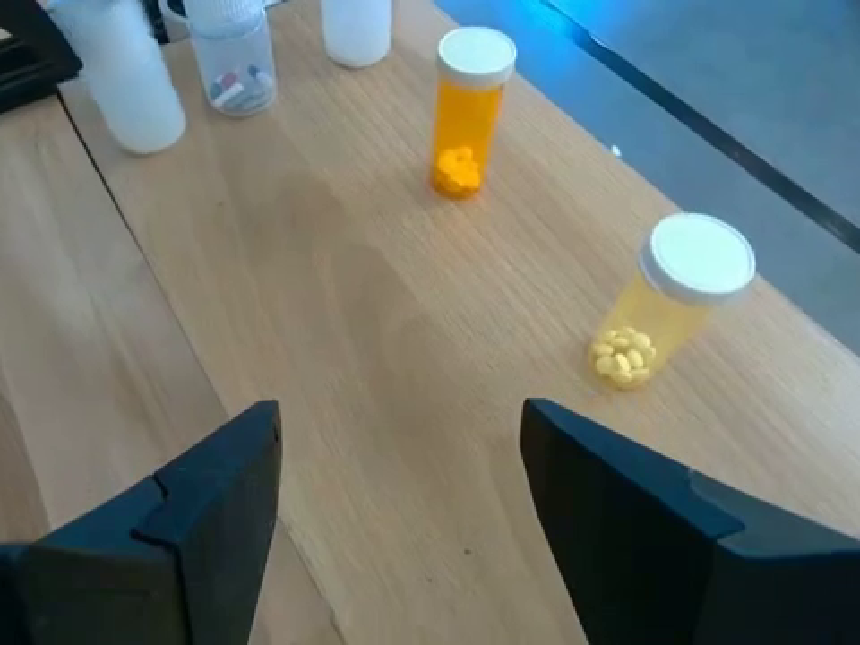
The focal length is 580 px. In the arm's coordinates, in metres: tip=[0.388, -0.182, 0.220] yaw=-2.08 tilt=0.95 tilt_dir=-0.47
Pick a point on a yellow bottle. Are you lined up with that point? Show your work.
Yellow bottle: pixel (696, 257)
Going straight down, the gripper lands at: (401, 530)
Gap right in the image ~ 0.076 m
Gap up in the image ~ 0.051 m
Image right, in the arm's axes = (cos(yaw), sin(yaw)) = (cos(-2.08), sin(-2.08)) = (-0.487, -0.873)
Image up, in the arm's axes = (-sin(yaw), cos(yaw)) = (0.873, -0.487)
Move = gap right * image right + gap up * image up = 0.076 * (-0.487, -0.873) + 0.051 * (0.873, -0.487) = (0.008, -0.091) m
Goal = tip + move = (0.388, -0.182) + (0.008, -0.091) = (0.396, -0.273) m
Distance to move = sqrt(0.008**2 + (-0.091)**2) = 0.091 m
Lined up (within 0.02 m)? 0.091 >= 0.02, so no
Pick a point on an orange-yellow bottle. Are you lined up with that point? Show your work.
Orange-yellow bottle: pixel (477, 51)
Going straight down, the gripper lands at: (401, 530)
Gap right in the image ~ 0.029 m
Gap up in the image ~ 0.141 m
Image right, in the arm's axes = (cos(yaw), sin(yaw)) = (cos(-2.08), sin(-2.08)) = (-0.487, -0.873)
Image up, in the arm's axes = (-sin(yaw), cos(yaw)) = (0.873, -0.487)
Move = gap right * image right + gap up * image up = 0.029 * (-0.487, -0.873) + 0.141 * (0.873, -0.487) = (0.109, -0.094) m
Goal = tip + move = (0.388, -0.182) + (0.109, -0.094) = (0.497, -0.276) m
Distance to move = sqrt(0.109**2 + (-0.094)**2) = 0.144 m
Lined up (within 0.02 m)? 0.144 >= 0.02, so no
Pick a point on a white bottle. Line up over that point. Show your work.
White bottle: pixel (357, 47)
Going straight down, the gripper lands at: (401, 530)
Gap right in the image ~ -0.014 m
Gap up in the image ~ 0.220 m
Image right, in the arm's axes = (cos(yaw), sin(yaw)) = (cos(-2.08), sin(-2.08)) = (-0.487, -0.873)
Image up, in the arm's axes = (-sin(yaw), cos(yaw)) = (0.873, -0.487)
Move = gap right * image right + gap up * image up = -0.014 * (-0.487, -0.873) + 0.220 * (0.873, -0.487) = (0.199, -0.095) m
Goal = tip + move = (0.388, -0.182) + (0.199, -0.095) = (0.587, -0.277) m
Distance to move = sqrt(0.199**2 + (-0.095)**2) = 0.221 m
Already lined up (within 0.02 m)? 0.221 >= 0.02, so no
